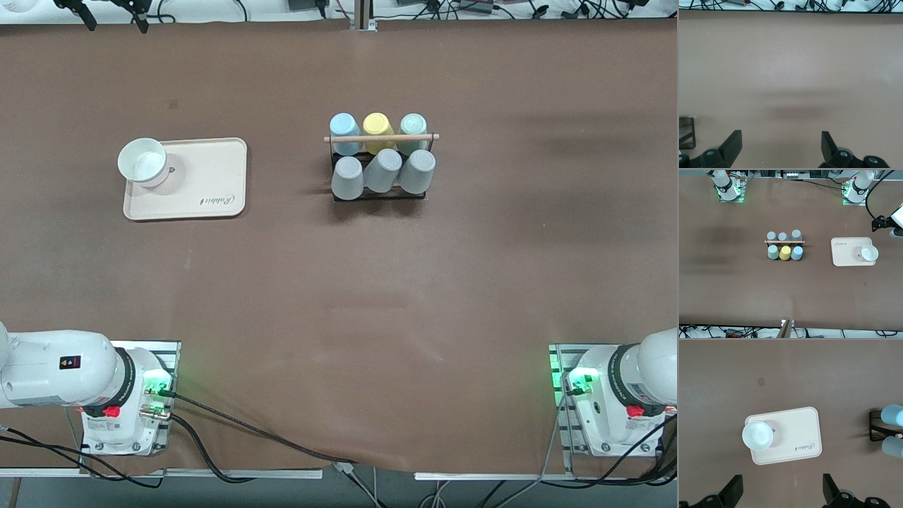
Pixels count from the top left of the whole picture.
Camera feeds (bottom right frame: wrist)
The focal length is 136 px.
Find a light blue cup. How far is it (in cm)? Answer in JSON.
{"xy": [892, 414], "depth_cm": 44.7}
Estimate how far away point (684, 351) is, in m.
0.527
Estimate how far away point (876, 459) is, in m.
0.612
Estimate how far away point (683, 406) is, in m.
0.560
